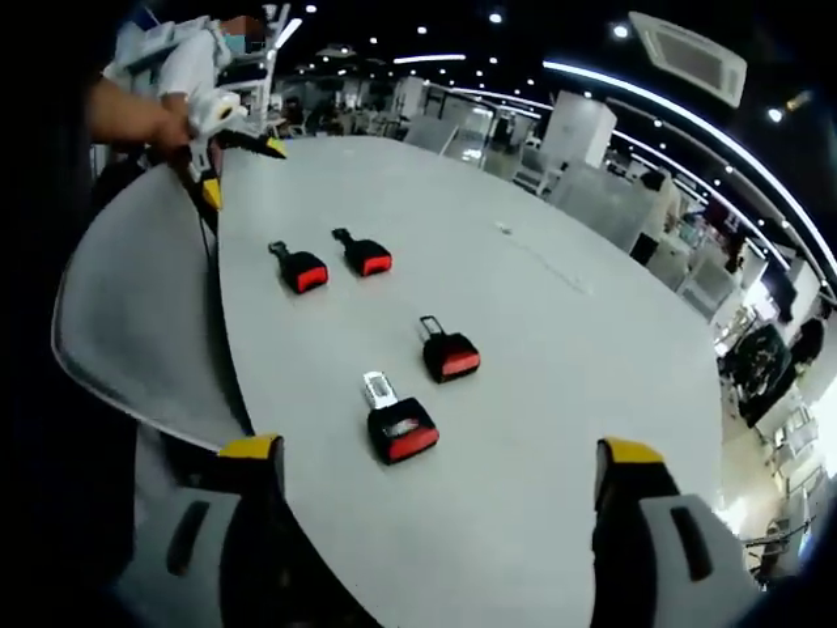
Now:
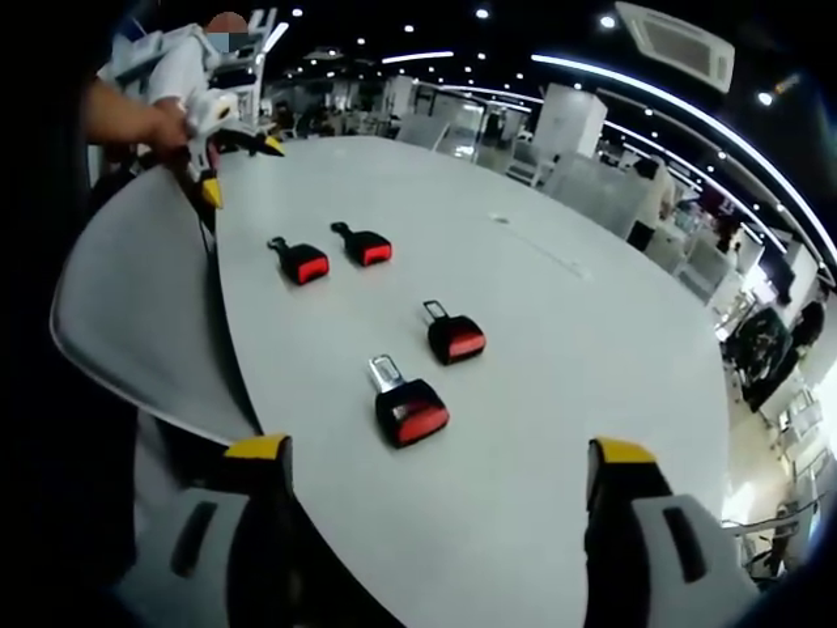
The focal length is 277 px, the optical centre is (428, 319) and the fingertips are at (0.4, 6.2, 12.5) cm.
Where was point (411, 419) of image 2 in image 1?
[401, 437]
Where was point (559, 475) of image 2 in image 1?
[551, 490]
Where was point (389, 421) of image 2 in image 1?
[380, 439]
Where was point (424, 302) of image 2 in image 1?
[421, 317]
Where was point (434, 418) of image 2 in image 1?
[424, 436]
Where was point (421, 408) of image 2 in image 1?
[412, 427]
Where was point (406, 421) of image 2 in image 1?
[396, 439]
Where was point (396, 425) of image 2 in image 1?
[387, 443]
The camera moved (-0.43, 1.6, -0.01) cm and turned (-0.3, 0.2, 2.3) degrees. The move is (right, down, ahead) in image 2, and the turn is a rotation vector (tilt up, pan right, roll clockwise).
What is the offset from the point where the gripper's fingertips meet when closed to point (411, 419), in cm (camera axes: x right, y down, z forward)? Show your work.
Match in image 1: (401, 437)
Lens distortion: too large to triangulate
Depth by eye ≈ 20.1 cm
Right of the camera ≈ -1.3 cm
Down from the camera ≈ 7.6 cm
Offset = (right, down, depth) − fingertips = (-1.3, 7.6, 20.1) − (0.4, 6.2, 12.5) = (-1.7, 1.4, 7.6) cm
Would the fingertips close on that exact spot? no
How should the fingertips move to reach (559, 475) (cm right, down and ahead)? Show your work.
Match in image 1: (551, 490)
Lens distortion: too large to triangulate
Depth by eye ≈ 20.4 cm
Right of the camera ≈ 12.0 cm
Down from the camera ≈ 14.3 cm
Offset = (right, down, depth) − fingertips = (12.0, 14.3, 20.4) − (0.4, 6.2, 12.5) = (11.6, 8.1, 7.9) cm
Would the fingertips close on that exact spot? no
